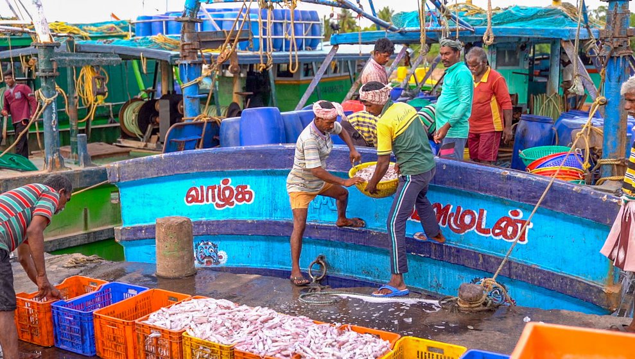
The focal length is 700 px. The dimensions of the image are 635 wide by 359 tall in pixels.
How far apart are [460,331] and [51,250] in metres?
6.20

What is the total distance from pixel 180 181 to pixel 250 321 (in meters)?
3.01

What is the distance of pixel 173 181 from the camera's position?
738cm

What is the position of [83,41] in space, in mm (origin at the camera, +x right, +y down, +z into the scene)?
(-4338, -2556, 12977)

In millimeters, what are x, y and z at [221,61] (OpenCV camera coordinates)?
(-1219, -1500, 8852)

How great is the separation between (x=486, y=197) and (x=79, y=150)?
240 inches

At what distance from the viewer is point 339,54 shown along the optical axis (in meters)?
15.3

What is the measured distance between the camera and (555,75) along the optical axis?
10.4 meters

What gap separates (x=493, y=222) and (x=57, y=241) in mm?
6002

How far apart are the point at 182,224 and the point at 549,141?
419 centimetres

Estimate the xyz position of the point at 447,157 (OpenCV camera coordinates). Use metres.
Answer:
(1.18, -0.20, 6.38)

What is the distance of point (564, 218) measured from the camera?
533 centimetres

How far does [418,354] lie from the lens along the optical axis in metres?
4.21

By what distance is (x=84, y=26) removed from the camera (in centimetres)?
1458

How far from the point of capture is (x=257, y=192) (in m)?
7.06

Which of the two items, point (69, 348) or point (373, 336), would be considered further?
point (69, 348)

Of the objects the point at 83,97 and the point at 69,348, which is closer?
the point at 69,348

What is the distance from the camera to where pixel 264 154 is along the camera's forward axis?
22.6ft

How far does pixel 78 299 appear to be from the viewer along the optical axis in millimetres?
5336

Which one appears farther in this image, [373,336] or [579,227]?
[579,227]

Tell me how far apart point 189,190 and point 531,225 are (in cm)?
354

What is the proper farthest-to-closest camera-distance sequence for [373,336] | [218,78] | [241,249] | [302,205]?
[218,78] > [241,249] > [302,205] > [373,336]

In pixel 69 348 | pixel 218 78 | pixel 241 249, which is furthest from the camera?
pixel 218 78
